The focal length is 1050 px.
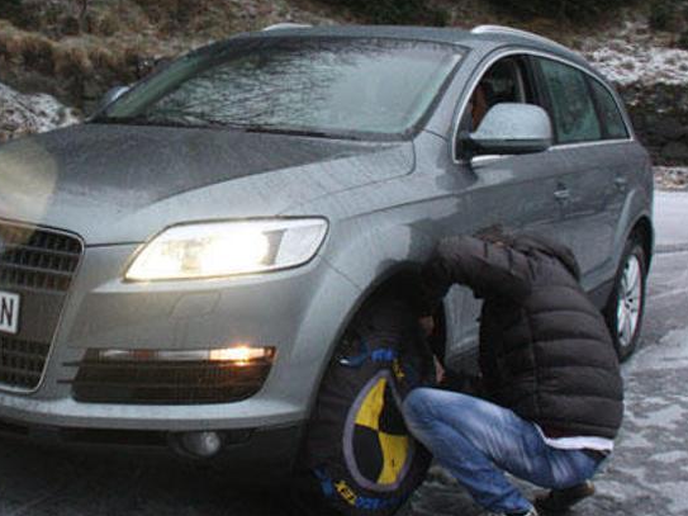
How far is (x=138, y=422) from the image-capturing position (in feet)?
9.47

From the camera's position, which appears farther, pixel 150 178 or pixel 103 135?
pixel 103 135

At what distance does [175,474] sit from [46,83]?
11.0 meters

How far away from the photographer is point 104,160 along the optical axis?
3.36 meters

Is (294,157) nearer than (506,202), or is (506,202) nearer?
(294,157)

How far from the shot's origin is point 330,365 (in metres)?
3.12

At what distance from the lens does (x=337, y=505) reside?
3.15 metres

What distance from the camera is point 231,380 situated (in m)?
2.93

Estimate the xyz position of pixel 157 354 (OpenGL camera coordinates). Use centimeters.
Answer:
(-52, -27, -288)

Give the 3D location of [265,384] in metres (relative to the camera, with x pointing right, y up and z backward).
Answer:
(-0.22, -0.36, -2.95)

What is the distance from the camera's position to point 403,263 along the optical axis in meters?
3.34

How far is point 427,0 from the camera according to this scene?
2144 cm

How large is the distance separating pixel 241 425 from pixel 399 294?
2.58 ft

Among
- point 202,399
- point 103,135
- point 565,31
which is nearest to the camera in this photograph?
point 202,399

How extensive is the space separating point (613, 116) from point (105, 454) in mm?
3922

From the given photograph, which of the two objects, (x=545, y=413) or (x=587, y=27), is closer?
(x=545, y=413)

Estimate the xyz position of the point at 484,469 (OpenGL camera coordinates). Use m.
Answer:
(0.44, -0.66, -3.28)

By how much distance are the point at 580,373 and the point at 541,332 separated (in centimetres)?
17

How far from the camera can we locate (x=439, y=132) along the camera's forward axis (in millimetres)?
3867

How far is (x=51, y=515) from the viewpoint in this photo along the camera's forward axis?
332cm

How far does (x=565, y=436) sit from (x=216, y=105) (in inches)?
75.9

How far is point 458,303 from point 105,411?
1.45 meters

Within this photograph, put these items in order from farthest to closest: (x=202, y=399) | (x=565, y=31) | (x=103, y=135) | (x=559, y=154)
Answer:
1. (x=565, y=31)
2. (x=559, y=154)
3. (x=103, y=135)
4. (x=202, y=399)
